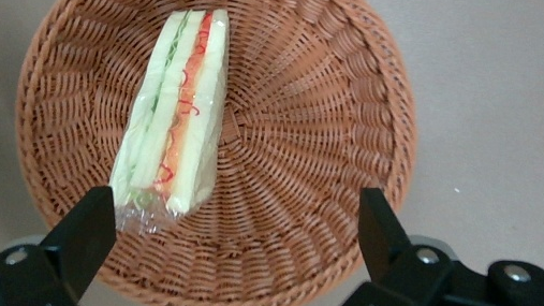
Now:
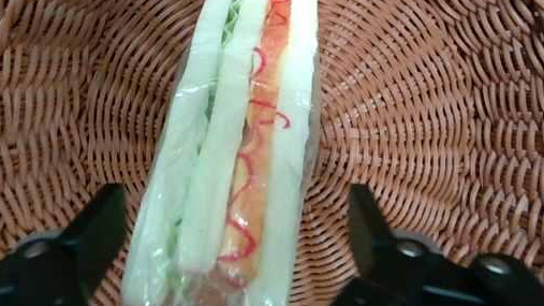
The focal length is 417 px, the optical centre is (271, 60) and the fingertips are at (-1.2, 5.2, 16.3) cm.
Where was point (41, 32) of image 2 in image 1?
[61, 64]
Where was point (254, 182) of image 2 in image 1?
[174, 145]
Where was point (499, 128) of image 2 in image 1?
[363, 108]
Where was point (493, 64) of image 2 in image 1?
[354, 66]
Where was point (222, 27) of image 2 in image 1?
[166, 57]
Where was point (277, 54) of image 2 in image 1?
[194, 72]
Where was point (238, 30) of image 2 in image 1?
[175, 58]
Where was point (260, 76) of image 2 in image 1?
[185, 86]
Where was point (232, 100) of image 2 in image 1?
[167, 101]
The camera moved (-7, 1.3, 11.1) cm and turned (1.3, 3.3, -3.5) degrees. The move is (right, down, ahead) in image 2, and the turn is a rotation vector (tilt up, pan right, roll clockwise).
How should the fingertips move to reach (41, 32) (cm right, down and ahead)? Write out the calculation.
Same point in image 1: (61, 64)
Lens distortion: small
Without the rotation = (61, 64) rotated by (-1.3, -3.3, 3.5) degrees = (30, 60)
Shift in y = 60 - 32 = 28 px
Pixels from centre = 60 - 60 = 0 px
Depth = (focal length · move down - pixels from centre · move ahead) / shift = (417 · 1.3 - 0 · 11.1) / 28 = (542.1 - 0) / 28 = 542.1 / 28 = 19.4 cm
Right of the camera = (x - centre x) · depth / focal length = (41 - 271) · 19.4 / 417 = -10.7 cm
Down from the camera = (y - centre y) · depth / focal length = (32 - 60) · 19.4 / 417 = -1.3 cm
From the fingertips = (right, down, depth) - fingertips = (-10.7, -1.3, 19.4) - (-1.2, 5.2, 16.3) = (-9.5, -6.5, 3.1) cm
Is that point where the fingertips would close? no
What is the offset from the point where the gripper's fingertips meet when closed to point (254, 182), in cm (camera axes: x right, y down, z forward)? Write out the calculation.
Same point in image 1: (174, 145)
Lens distortion: small
Without the rotation = (174, 145) rotated by (-1.3, -3.3, 3.5) degrees = (142, 149)
Shift in x = 142 - 254 = -112 px
Pixels from centre = 142 - 271 = -129 px
Depth = (focal length · move right - pixels from centre · move ahead) / shift = (417 · (-7) - (-129) · 11.1) / (-112) = (-2919 - (-1431.9)) / (-112) = -1487.1 / (-112) = 13.3 cm
Right of the camera = (x - centre x) · depth / focal length = (254 - 271) · 13.3 / 417 = -0.5 cm
Down from the camera = (y - centre y) · depth / focal length = (182 - 60) · 13.3 / 417 = 3.9 cm
From the fingertips = (right, down, depth) - fingertips = (-0.5, 3.9, 13.3) - (-1.2, 5.2, 16.3) = (0.7, -1.3, -3.0) cm
Is that point where the fingertips would close? maybe
